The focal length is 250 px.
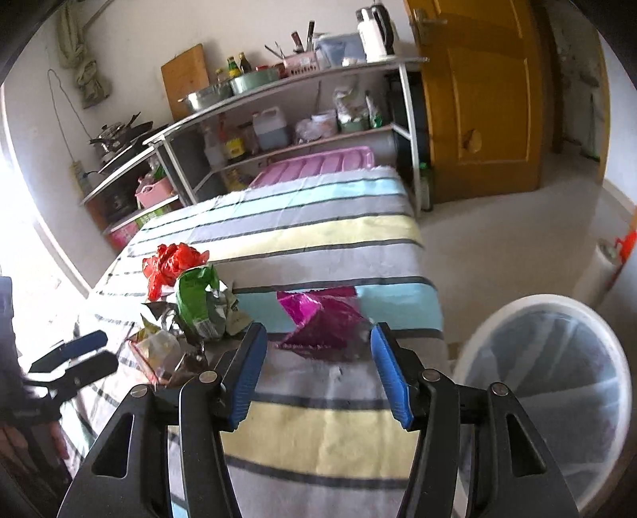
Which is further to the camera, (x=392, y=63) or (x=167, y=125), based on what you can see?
(x=167, y=125)

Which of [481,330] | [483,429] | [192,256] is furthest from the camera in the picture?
[192,256]

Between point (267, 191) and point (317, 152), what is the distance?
2.823ft

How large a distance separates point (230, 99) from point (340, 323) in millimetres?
928

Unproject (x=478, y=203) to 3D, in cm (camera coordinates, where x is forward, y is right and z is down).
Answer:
(104.6, 84.2, -33.7)

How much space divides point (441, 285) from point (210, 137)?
1.244 metres

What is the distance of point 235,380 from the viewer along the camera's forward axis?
0.076 metres

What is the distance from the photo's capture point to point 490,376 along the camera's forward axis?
222 millimetres

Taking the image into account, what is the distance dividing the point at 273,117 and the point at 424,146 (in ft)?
2.398

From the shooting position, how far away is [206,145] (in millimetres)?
1055

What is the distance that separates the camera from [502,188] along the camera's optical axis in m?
1.010

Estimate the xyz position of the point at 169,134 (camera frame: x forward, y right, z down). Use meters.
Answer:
(0.779, -0.619, -0.563)

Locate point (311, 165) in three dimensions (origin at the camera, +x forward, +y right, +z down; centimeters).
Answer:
(99.7, -2.2, -44.5)

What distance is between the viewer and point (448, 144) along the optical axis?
35.97 inches

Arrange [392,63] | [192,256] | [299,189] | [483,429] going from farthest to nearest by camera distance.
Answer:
[392,63]
[299,189]
[192,256]
[483,429]

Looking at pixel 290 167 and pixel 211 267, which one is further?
pixel 290 167

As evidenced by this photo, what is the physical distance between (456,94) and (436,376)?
1183 mm

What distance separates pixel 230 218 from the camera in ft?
1.224

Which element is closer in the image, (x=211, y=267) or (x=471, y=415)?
(x=471, y=415)

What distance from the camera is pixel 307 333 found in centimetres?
14.4

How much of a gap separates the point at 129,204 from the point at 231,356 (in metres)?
1.431

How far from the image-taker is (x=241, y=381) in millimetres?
79

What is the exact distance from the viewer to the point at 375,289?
197mm
